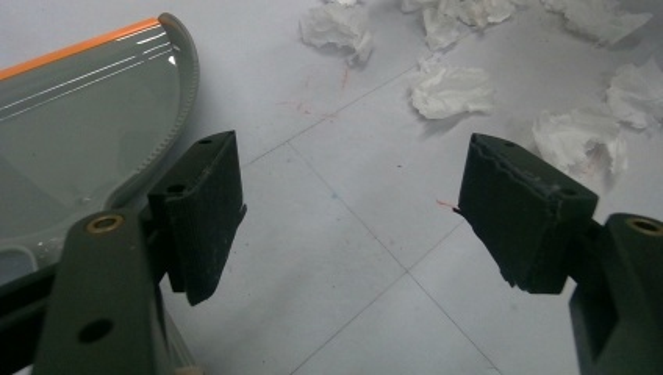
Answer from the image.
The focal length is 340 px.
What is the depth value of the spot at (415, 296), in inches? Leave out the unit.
5.9

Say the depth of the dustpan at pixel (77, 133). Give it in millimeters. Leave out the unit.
183

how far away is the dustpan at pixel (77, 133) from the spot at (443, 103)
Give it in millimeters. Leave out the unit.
206

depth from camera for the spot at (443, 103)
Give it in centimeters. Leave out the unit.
20.1

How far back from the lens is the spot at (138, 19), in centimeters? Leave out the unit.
23.6

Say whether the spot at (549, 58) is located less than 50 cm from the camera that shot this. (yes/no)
Yes

